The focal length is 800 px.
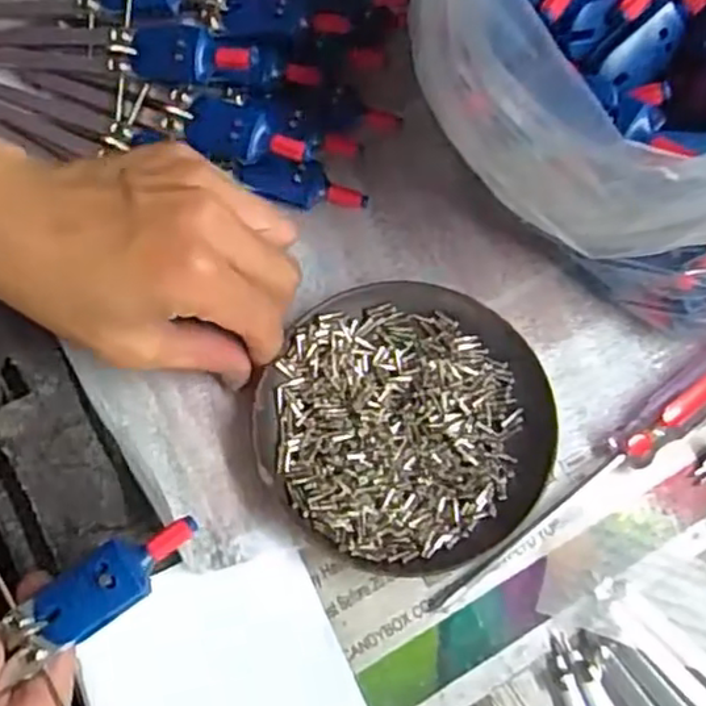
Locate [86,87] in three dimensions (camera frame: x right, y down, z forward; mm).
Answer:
(-123, -122, 370)

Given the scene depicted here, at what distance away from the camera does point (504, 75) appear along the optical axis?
260 millimetres

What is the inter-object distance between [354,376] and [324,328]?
2.4 centimetres

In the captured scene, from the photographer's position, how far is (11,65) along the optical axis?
376 mm

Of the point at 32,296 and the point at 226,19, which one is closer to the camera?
the point at 32,296

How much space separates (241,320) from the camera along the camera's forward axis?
0.293 metres

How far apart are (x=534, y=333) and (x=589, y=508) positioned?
79 mm

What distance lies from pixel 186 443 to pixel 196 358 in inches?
1.56

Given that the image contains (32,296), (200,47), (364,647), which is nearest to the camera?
(32,296)

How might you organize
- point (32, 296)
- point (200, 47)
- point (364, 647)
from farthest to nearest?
point (200, 47) → point (364, 647) → point (32, 296)

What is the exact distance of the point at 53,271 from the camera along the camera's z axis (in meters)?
0.272

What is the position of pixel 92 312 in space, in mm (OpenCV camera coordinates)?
(-91, -14, 279)

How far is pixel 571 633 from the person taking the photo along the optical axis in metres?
0.308

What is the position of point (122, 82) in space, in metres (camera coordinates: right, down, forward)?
(-0.103, -0.122, 0.361)

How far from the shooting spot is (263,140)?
342 mm

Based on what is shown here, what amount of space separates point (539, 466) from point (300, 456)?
9.5 cm

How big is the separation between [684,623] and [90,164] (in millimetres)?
280

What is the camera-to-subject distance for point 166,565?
0.312 meters

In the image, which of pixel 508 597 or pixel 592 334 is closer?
pixel 508 597

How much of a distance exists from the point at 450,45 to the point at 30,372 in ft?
0.666

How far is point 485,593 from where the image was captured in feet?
1.036

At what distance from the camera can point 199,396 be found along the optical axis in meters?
0.340

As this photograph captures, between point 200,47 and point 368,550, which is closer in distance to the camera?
point 368,550
